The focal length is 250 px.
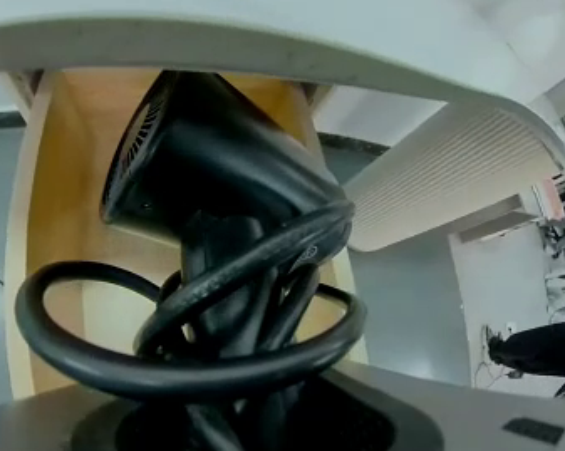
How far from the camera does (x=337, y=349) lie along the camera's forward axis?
0.224 ft

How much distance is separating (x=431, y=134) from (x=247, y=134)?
2.037 feet

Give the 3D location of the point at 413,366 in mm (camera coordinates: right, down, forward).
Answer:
(522, 542, 871)

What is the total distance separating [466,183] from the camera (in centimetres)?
54.1

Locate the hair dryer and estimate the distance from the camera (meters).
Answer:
(222, 181), 0.092 meters

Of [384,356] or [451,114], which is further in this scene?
[384,356]

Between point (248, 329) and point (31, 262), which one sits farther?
point (31, 262)

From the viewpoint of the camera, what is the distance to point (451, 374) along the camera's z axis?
0.943 meters

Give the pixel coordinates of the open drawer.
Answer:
(77, 191)

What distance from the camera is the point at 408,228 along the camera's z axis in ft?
2.495

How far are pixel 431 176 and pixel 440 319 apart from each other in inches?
30.21

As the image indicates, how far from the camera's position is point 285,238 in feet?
0.274

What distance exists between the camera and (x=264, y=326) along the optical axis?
0.269ft

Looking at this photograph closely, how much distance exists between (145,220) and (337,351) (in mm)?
86

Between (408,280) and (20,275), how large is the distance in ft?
3.828

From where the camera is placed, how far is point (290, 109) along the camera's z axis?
0.236 metres

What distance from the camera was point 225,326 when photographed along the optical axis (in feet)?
0.258

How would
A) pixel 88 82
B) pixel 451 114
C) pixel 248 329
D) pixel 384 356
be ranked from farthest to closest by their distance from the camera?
pixel 384 356
pixel 451 114
pixel 88 82
pixel 248 329

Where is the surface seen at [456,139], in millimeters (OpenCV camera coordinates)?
(391, -189, 503)
